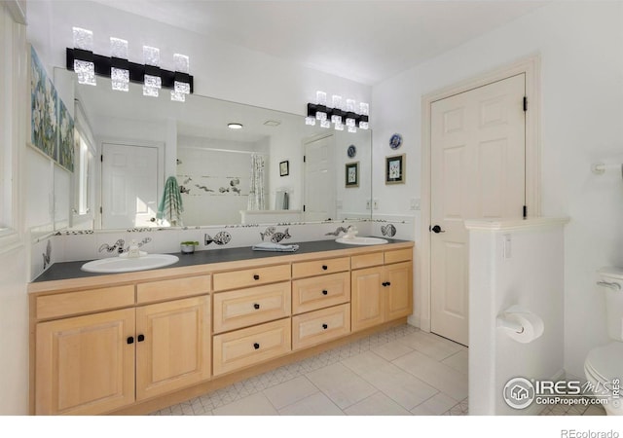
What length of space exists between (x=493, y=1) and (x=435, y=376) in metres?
2.53

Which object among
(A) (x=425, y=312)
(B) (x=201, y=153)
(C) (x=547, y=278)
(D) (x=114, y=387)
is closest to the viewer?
(D) (x=114, y=387)

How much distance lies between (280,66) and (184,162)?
1.24 metres

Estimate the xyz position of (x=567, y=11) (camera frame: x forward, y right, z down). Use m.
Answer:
(1.86, 1.62, -1.32)

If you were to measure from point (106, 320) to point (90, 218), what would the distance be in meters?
0.80

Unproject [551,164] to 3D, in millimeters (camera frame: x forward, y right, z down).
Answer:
(1946, 1585, -363)

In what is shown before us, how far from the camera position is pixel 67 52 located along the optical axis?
1847 mm

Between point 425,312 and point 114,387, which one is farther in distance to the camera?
point 425,312

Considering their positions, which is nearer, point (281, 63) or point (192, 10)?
point (192, 10)

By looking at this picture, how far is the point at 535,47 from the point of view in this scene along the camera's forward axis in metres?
2.01

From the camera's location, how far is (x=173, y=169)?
220cm

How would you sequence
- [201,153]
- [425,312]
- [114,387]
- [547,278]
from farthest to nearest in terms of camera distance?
1. [425,312]
2. [201,153]
3. [547,278]
4. [114,387]

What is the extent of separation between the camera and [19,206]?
1.22m

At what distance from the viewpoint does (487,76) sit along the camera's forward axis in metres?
2.26

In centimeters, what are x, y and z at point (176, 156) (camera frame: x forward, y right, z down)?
(221, -101, -47)

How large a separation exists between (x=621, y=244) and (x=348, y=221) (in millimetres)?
2003

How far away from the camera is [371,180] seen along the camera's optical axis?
3244 mm

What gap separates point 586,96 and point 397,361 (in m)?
2.13

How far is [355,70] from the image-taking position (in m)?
2.89

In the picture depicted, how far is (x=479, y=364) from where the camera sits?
150cm

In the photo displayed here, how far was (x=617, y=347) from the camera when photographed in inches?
57.3

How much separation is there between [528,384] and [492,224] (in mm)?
951

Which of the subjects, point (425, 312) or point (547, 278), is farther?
point (425, 312)
